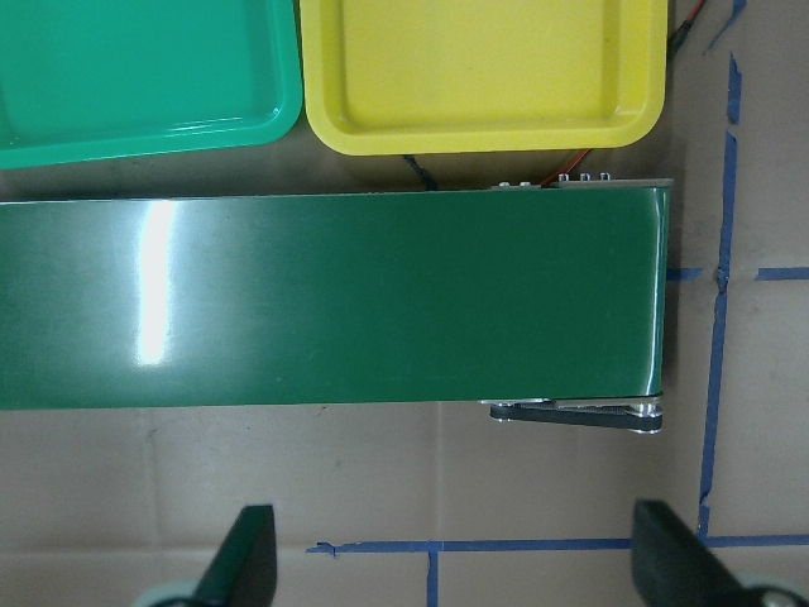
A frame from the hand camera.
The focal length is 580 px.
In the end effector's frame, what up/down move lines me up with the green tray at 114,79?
up: 20.4 cm
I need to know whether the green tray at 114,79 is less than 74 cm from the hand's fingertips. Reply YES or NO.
YES
